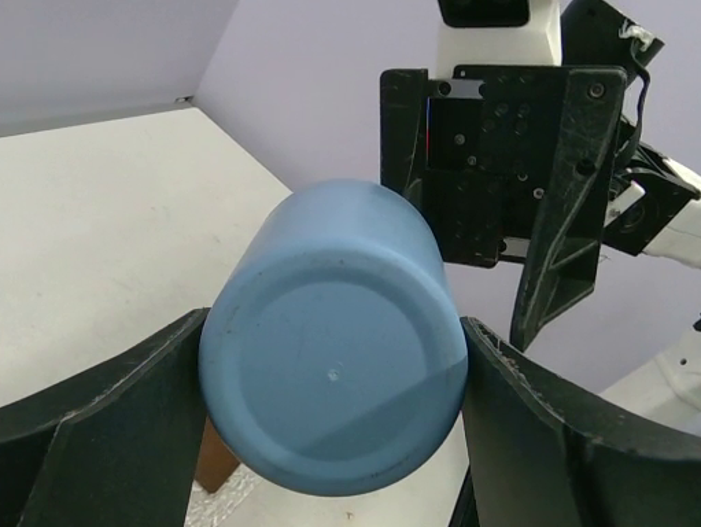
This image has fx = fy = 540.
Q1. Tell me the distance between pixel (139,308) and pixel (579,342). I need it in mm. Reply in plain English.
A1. Just about 659 mm.

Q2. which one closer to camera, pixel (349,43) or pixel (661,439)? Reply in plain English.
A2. Pixel (661,439) is the nearer one.

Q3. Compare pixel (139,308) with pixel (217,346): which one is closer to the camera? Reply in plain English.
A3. Should be pixel (217,346).

